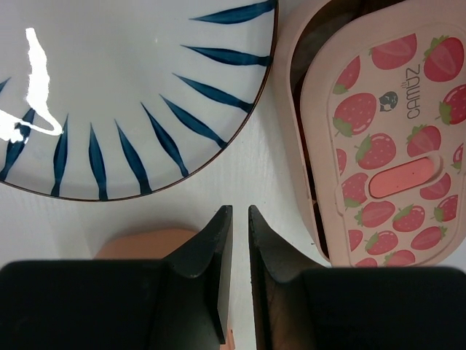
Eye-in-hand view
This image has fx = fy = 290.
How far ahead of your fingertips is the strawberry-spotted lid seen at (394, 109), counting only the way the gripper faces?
43mm
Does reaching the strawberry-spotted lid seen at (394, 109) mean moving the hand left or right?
right
